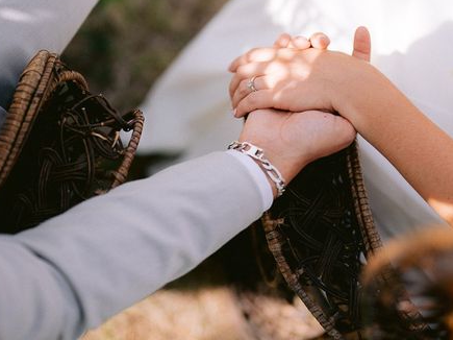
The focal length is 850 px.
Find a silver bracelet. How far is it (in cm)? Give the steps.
Pixel: (261, 163)
Opposite edges: (234, 141), (284, 187)
Apparent span = sqrt((284 - 234)^2 + (187 - 141)^2) = 68 px
Real span: about 7.0 cm
Depth = focal length * real span / apparent span = 850 * 7.0 / 68 = 87.5 cm
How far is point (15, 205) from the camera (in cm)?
84.2
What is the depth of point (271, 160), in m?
0.89
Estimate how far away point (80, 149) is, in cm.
86.8
